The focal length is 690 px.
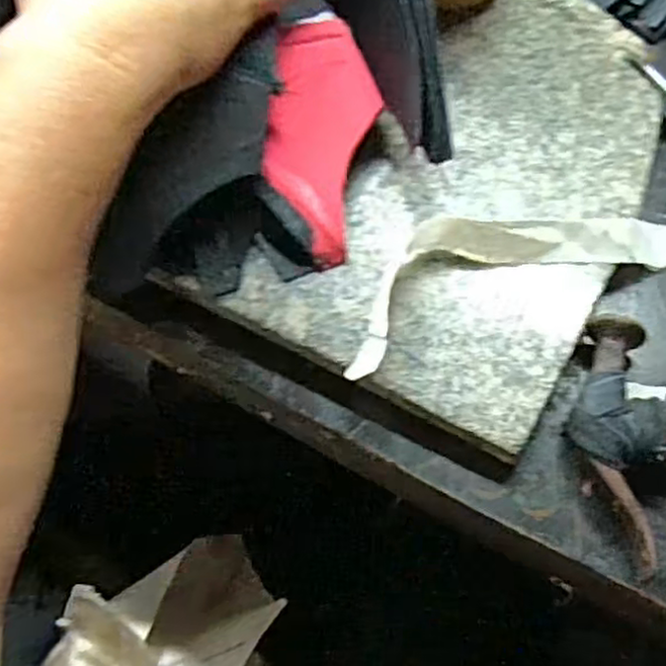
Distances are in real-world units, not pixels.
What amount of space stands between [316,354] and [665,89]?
0.790 feet

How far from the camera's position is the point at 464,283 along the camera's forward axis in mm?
341

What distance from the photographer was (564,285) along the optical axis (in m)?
0.332

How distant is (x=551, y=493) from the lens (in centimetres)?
30.7

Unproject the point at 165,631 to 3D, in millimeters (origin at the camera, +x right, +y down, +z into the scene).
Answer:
(-122, 231, 533)

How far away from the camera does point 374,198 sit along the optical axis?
36.8cm

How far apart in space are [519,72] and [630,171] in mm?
86

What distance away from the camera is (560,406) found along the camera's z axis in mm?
320

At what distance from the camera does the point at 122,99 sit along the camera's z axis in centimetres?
28.3

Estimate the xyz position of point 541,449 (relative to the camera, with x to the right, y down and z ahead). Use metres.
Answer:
(0.103, 0.057, 0.317)

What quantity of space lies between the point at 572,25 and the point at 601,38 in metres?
0.019

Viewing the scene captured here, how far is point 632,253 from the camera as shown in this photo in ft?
1.102

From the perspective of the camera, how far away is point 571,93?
0.382 meters

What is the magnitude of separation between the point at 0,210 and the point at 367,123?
0.176 metres

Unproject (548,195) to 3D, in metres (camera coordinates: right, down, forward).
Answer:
(0.116, -0.071, 0.356)

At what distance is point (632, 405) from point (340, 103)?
0.205 meters

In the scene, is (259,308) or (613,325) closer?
(613,325)

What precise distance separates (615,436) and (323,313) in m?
0.151

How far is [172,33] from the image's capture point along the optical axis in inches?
11.75
